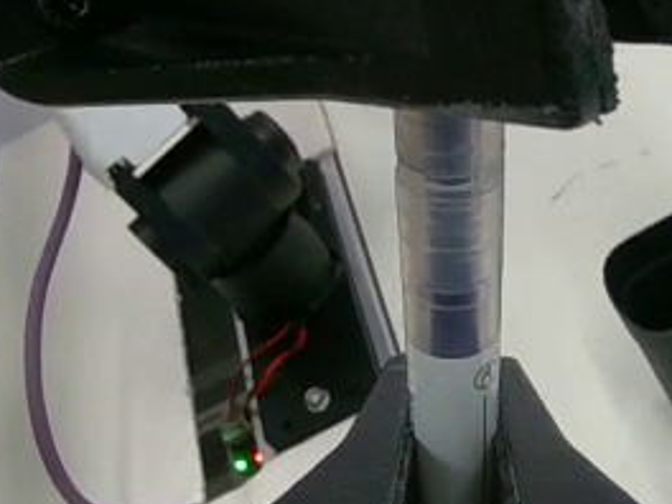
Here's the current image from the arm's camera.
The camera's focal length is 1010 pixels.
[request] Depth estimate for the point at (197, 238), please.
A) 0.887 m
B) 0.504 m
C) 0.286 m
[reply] B
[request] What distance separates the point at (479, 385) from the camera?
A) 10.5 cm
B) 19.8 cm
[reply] A
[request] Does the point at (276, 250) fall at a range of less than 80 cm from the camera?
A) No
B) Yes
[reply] B
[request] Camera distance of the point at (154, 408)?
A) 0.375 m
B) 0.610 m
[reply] B
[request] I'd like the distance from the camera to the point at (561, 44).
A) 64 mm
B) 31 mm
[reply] A
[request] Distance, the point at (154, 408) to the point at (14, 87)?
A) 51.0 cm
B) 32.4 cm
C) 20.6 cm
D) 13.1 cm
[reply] A
